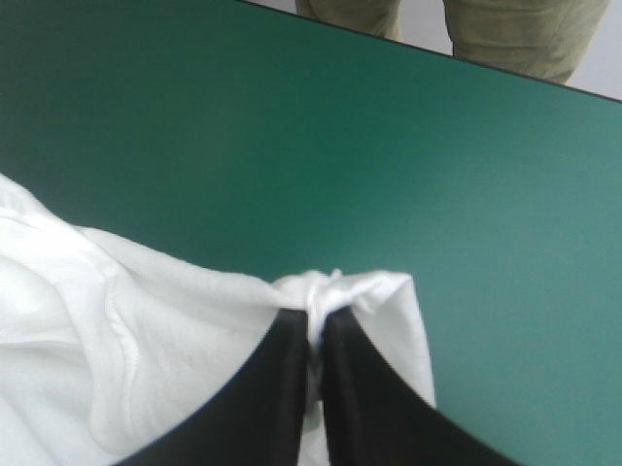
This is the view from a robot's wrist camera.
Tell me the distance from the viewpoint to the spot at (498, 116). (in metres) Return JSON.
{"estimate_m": 0.275}
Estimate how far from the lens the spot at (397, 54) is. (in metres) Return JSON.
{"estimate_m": 0.306}
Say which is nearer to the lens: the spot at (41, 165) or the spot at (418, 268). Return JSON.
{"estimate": "spot at (418, 268)"}
